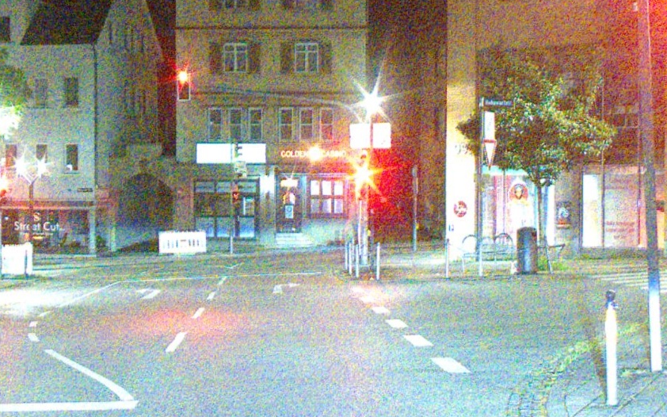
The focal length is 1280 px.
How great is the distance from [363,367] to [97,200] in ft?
161

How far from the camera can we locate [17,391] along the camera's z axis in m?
12.3

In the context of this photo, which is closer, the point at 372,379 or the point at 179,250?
the point at 372,379

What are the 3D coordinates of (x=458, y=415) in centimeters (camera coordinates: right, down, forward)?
(102, 161, 1046)

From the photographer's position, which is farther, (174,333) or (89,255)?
(89,255)

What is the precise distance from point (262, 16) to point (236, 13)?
1.32 metres

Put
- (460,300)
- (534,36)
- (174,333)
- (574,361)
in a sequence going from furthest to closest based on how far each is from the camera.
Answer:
(534,36) → (460,300) → (174,333) → (574,361)

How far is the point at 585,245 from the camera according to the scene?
40274 millimetres

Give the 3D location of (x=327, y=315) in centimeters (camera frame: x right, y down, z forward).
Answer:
(-11, 178, 2245)

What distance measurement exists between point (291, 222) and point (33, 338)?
4626 cm

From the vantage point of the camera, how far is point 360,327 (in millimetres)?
19476

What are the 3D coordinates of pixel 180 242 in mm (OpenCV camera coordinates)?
(-7324, 1555, 60823)

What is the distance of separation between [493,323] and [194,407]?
9013 mm

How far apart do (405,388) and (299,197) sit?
173ft

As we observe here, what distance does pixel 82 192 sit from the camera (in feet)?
203

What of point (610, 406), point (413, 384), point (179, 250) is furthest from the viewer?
point (179, 250)

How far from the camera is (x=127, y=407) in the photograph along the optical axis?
11.1 meters

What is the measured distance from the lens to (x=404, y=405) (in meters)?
11.0

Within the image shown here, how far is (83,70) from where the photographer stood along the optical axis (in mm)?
61723

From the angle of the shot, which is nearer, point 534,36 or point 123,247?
point 534,36

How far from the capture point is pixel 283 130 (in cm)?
6348

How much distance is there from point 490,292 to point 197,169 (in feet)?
128

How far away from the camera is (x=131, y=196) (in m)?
66.5
